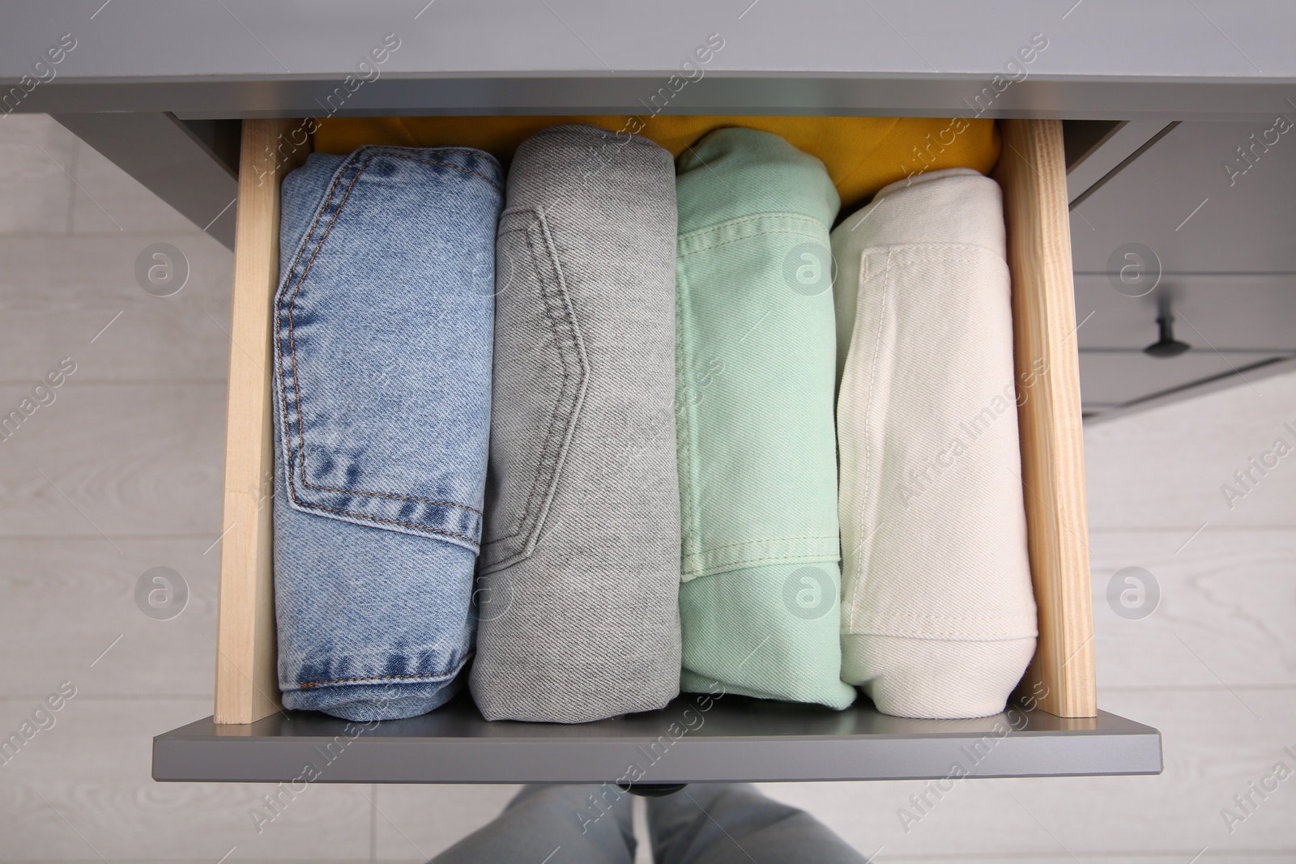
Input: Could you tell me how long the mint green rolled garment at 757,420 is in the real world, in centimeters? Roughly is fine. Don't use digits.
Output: twenty-seven centimetres
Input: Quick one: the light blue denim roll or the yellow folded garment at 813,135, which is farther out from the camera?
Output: the yellow folded garment
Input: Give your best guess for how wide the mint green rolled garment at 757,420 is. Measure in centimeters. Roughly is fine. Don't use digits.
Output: seven centimetres
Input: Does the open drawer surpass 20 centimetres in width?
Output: yes
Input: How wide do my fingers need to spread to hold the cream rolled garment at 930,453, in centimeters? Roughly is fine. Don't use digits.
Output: nine centimetres
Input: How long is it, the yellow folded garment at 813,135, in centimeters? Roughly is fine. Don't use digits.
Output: thirty-four centimetres
